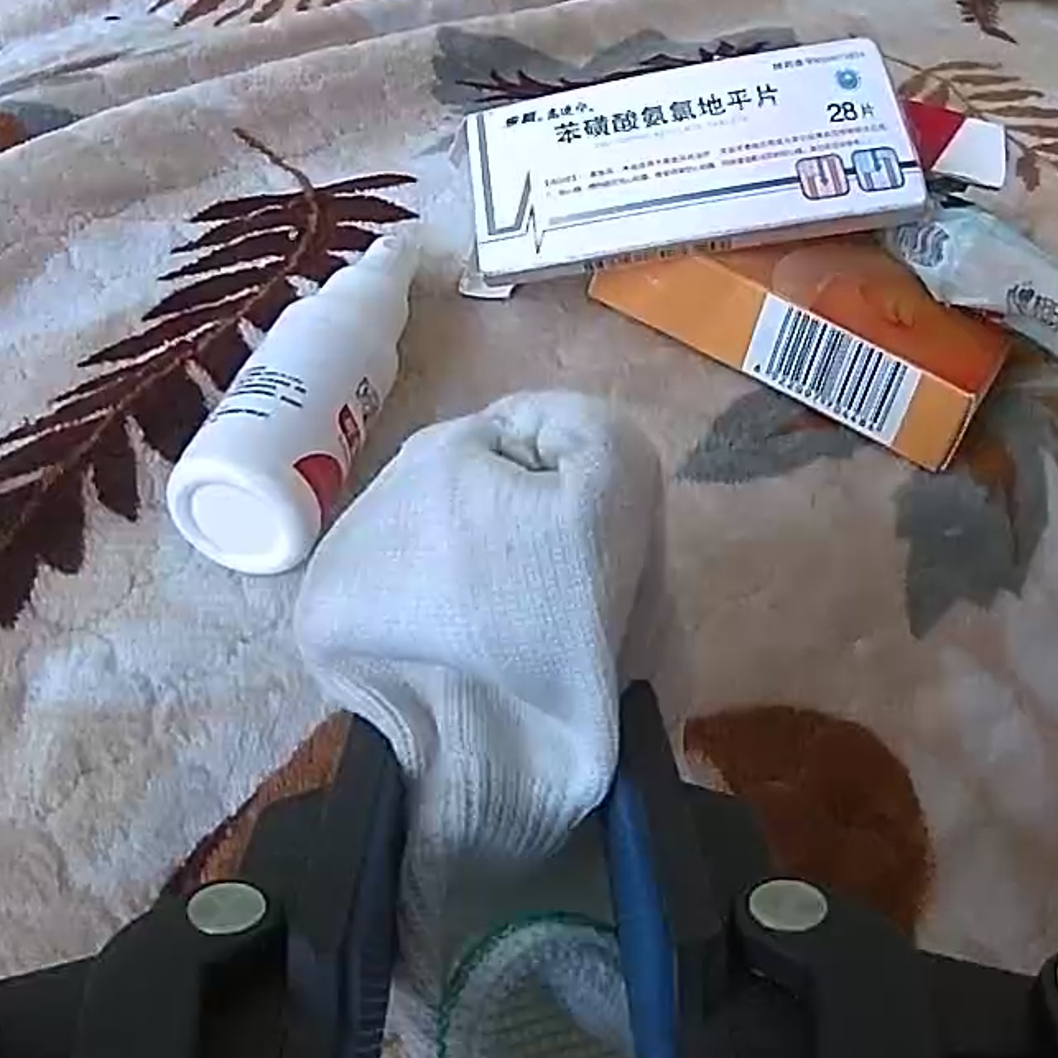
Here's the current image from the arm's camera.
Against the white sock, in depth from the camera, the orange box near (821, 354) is farther.
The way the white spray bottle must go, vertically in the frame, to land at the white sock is down.
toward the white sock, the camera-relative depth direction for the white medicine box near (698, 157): closer
